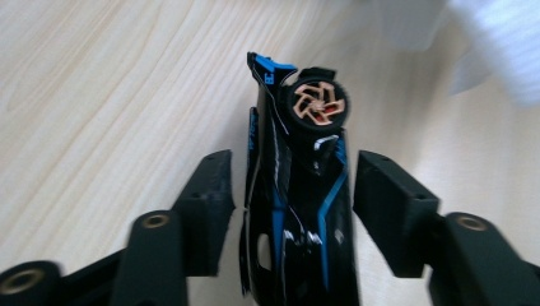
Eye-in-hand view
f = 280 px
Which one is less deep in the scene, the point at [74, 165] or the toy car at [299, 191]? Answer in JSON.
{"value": "toy car at [299, 191]"}
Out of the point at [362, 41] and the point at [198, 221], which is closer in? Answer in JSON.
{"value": "point at [198, 221]"}
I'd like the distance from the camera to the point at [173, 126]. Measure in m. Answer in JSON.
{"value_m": 0.163}
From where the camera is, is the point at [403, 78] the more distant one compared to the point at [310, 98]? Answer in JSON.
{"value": true}
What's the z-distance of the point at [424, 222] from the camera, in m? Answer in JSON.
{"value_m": 0.071}
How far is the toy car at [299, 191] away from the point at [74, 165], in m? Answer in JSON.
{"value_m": 0.142}
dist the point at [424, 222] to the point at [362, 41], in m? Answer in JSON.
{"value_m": 0.144}
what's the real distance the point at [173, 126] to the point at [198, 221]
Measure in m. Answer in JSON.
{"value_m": 0.105}
